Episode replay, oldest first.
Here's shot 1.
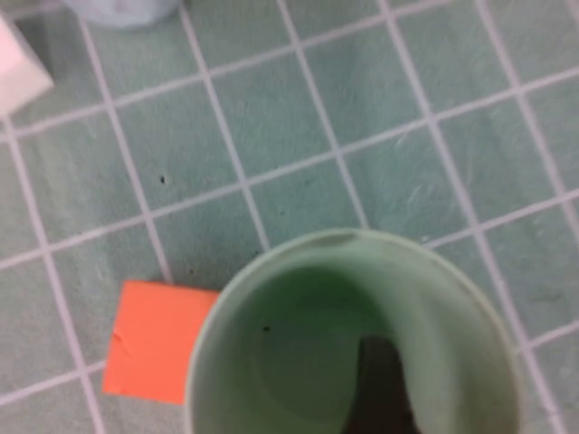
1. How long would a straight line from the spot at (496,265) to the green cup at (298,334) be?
8.9 cm
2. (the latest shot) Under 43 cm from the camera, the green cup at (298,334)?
yes
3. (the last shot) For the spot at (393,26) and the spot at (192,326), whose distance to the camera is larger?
the spot at (393,26)
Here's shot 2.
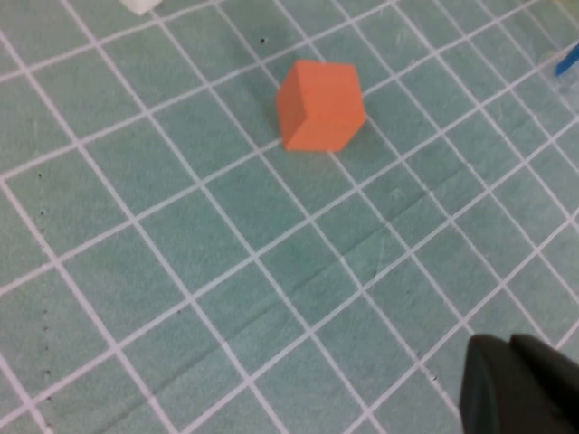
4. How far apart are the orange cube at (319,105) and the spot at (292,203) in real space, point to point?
5.6 cm
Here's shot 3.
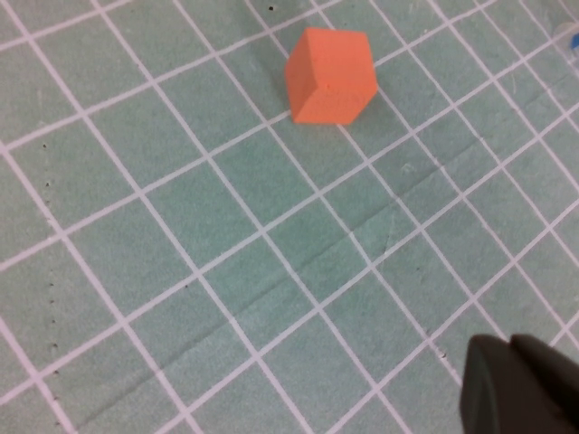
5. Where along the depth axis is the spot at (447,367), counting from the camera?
29.3 cm
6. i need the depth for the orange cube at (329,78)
28.1 cm
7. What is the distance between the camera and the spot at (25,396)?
22.5 cm
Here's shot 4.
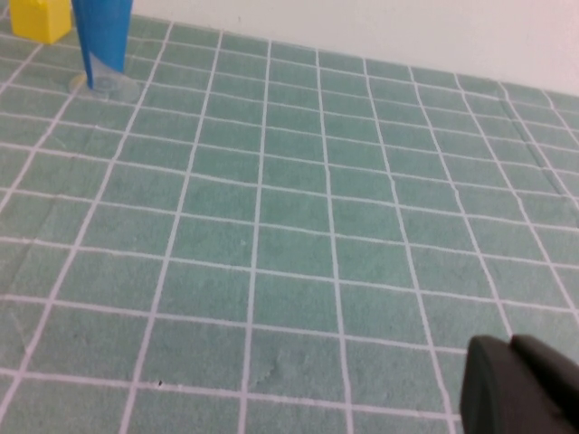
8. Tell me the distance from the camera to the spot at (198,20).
57.1 cm
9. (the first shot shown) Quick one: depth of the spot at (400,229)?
23.1 cm
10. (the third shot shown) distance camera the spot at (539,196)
35.7 cm
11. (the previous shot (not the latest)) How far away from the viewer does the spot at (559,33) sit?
42.0 cm
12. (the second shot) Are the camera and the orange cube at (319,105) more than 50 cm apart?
no
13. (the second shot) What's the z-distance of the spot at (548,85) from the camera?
42.3 cm
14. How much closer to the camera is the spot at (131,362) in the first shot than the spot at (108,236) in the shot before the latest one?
7.8 cm
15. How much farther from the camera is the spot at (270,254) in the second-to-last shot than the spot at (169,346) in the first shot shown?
10.0 cm
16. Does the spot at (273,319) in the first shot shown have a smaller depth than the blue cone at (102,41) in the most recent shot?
yes
